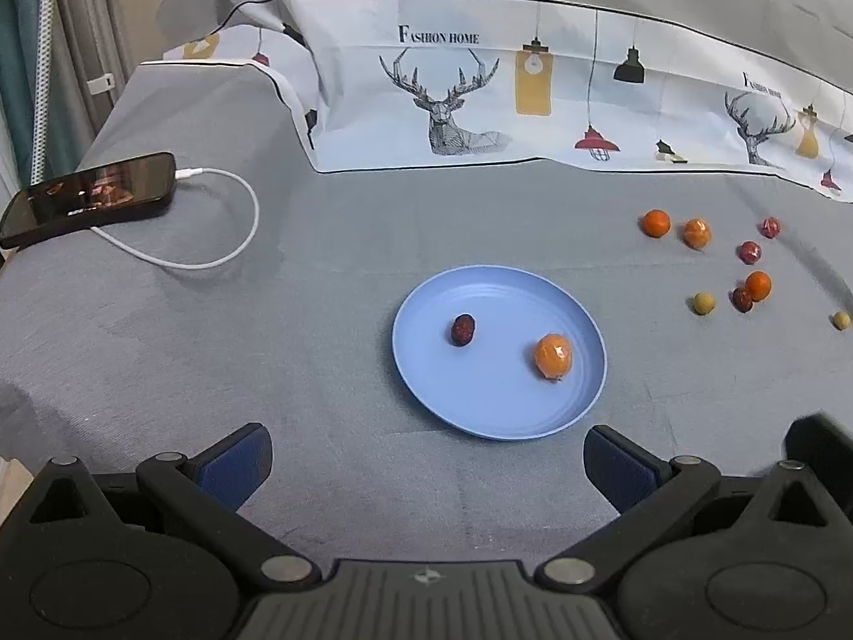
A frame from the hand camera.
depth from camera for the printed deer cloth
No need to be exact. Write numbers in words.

Seven hundred twelve millimetres

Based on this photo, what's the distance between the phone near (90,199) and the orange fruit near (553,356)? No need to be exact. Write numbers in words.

Four hundred fourteen millimetres

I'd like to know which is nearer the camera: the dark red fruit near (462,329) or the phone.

The phone

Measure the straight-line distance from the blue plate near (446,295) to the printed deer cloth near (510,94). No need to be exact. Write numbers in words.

Four hundred twenty-one millimetres

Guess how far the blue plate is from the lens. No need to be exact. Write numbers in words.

Four hundred eighty millimetres

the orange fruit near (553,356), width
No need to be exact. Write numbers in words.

Thirty-six millimetres

